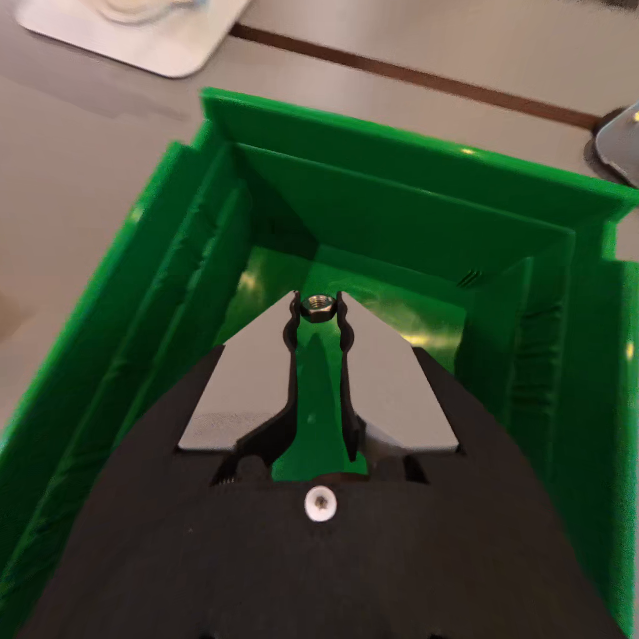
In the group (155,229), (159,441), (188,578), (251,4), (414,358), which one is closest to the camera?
(188,578)

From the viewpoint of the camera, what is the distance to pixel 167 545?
0.145ft

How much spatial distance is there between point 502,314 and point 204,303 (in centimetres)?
19.4

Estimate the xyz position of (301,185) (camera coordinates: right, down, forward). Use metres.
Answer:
(-0.011, -0.086, 0.172)

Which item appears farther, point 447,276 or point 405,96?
point 405,96

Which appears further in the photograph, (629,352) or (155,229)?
(155,229)

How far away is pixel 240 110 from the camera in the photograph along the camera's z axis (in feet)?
0.453

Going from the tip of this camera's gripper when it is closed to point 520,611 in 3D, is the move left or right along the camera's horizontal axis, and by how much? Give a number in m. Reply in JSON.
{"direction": "right", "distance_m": 0.029}

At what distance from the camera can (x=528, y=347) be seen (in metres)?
0.144

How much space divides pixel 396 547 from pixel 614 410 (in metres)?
0.109

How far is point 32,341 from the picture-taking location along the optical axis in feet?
0.686

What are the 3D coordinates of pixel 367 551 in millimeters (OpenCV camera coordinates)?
(8, 38, 44)

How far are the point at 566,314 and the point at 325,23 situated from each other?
1.235 feet

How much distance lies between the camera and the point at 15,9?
0.302 meters

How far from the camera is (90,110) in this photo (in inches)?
10.46

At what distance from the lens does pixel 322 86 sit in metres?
0.270

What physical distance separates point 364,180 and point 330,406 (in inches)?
5.89

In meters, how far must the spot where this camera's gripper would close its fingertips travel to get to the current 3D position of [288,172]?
0.079

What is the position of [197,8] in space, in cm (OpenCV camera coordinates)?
(-13.4, -34.1, 29.4)

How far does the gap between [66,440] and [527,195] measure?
0.786 ft

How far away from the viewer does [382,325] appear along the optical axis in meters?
0.106

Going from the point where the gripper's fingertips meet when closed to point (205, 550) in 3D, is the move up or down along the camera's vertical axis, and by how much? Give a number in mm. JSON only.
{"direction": "down", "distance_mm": 52}

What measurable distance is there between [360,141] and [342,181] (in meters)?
0.026

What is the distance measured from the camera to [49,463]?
4.37 inches

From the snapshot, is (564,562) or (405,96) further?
(405,96)

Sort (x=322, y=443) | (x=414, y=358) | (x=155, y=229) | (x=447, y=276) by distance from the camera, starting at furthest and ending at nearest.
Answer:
(x=447, y=276)
(x=322, y=443)
(x=155, y=229)
(x=414, y=358)

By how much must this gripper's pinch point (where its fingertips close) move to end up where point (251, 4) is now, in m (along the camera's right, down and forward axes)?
(-0.076, -0.339, 0.148)
